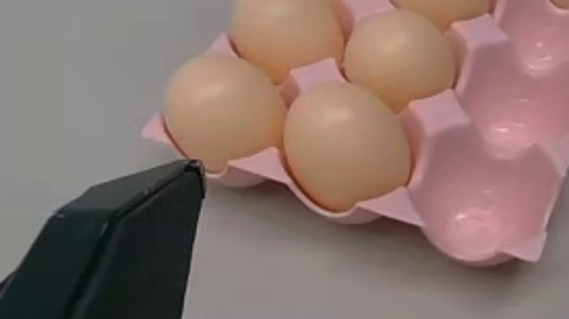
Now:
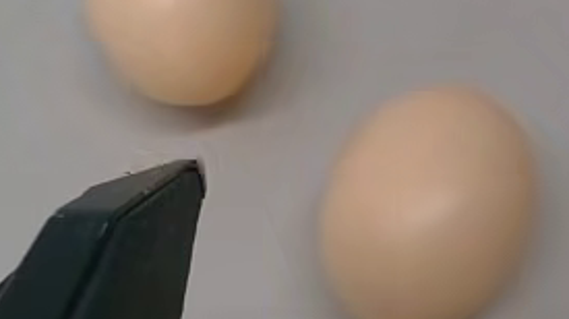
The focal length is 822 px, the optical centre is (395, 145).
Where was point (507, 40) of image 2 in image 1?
out of view
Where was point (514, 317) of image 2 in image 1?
out of view
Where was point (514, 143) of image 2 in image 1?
out of view
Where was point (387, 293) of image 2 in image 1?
out of view
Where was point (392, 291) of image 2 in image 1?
out of view
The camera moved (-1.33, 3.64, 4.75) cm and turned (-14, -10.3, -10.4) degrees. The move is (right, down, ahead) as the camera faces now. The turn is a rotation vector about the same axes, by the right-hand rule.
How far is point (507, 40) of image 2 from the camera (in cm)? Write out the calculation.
Match in image 1: out of view, so can't triangulate
Depth by eye ≈ 19.3 cm
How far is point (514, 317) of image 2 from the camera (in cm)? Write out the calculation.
Match in image 1: out of view, so can't triangulate
Depth by eye ≈ 15.5 cm
